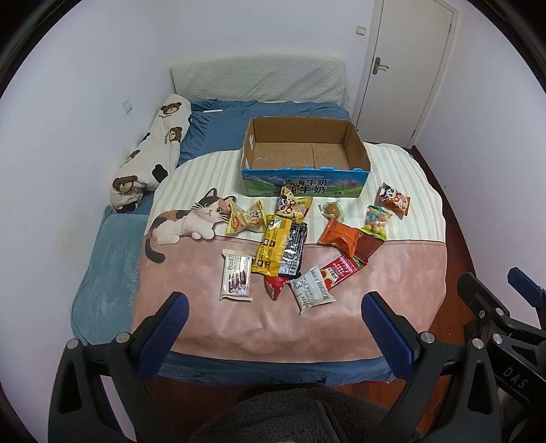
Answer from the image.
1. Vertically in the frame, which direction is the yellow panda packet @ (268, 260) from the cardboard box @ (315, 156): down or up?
Down.
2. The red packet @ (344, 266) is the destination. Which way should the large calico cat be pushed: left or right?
Right.
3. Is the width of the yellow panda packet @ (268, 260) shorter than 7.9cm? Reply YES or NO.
YES.
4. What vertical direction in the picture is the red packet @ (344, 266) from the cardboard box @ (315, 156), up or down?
Down.
